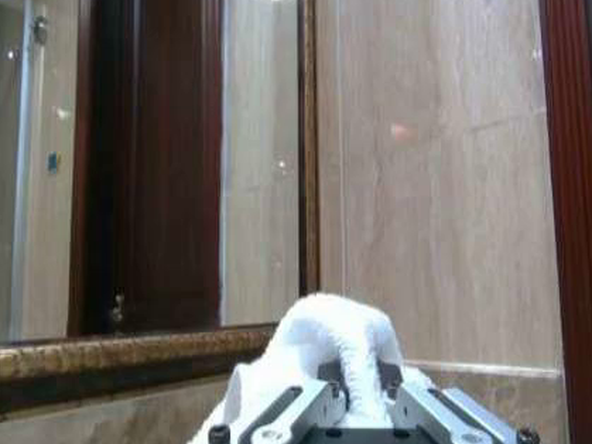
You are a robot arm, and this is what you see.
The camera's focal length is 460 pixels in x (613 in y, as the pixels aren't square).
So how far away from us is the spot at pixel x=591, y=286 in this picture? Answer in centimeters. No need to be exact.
About 57 centimetres
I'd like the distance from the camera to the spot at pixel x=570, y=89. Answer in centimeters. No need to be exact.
About 61 centimetres
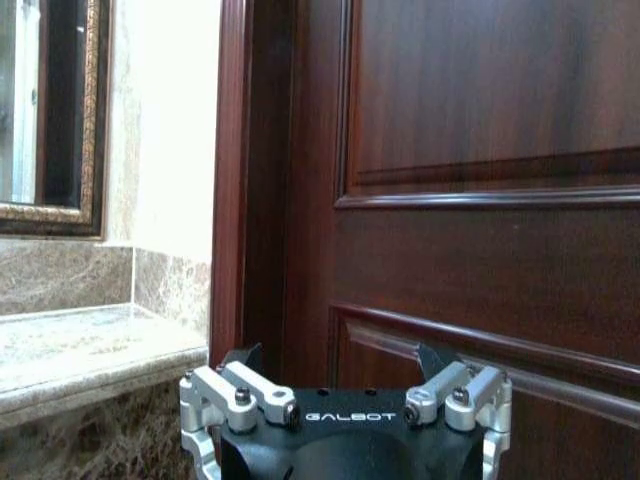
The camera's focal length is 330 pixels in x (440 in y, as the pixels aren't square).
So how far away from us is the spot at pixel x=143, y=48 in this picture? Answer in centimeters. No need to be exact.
About 85 centimetres
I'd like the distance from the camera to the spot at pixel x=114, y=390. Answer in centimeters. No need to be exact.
About 49 centimetres
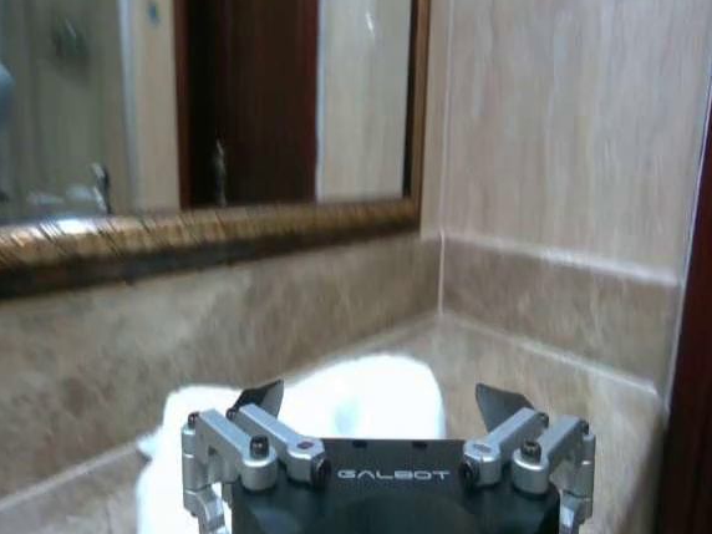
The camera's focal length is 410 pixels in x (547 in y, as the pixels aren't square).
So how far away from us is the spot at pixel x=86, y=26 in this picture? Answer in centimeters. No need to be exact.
About 197 centimetres
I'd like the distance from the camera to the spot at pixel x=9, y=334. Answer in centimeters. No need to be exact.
About 33 centimetres
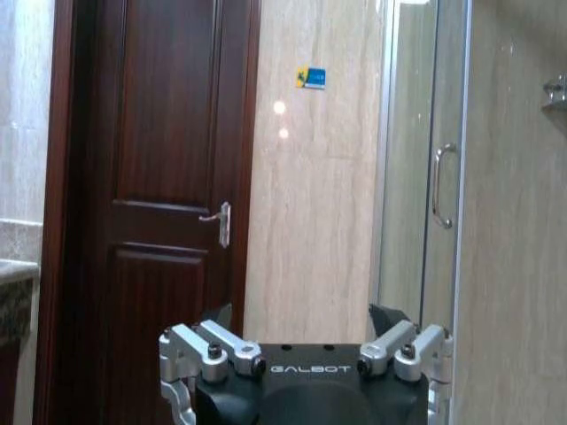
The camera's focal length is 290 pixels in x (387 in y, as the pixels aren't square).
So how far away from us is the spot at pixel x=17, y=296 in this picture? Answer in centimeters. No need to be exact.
About 108 centimetres
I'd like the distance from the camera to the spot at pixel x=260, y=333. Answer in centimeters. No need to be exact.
About 117 centimetres
